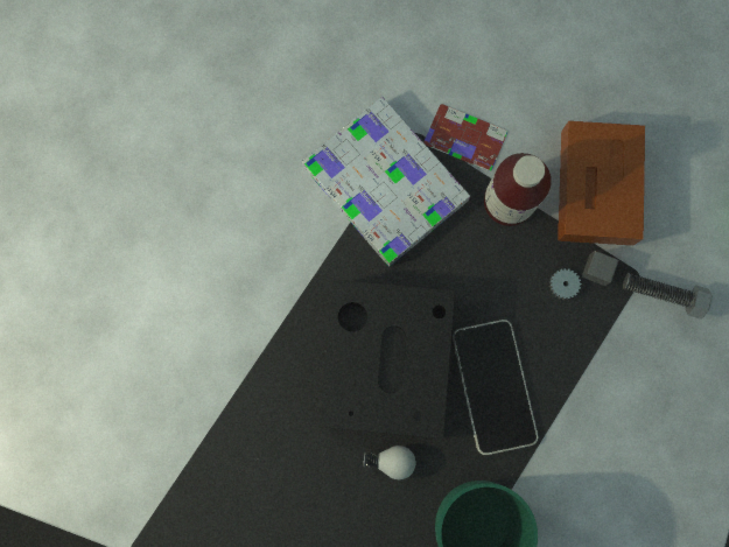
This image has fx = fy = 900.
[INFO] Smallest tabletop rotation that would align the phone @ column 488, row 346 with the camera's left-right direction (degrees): 78
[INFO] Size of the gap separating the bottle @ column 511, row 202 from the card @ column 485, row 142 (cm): 1.2
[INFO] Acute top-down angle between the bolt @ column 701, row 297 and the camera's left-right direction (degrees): 17
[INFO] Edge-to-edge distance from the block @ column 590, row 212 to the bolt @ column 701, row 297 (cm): 3.5
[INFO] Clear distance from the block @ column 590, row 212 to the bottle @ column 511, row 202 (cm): 2.8
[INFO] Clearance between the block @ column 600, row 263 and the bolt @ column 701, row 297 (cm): 1.6
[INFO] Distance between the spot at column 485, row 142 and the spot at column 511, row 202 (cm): 13.5
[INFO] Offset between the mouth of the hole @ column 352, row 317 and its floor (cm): 3.5
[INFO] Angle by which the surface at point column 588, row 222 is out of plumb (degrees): 90
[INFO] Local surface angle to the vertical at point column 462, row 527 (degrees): 90
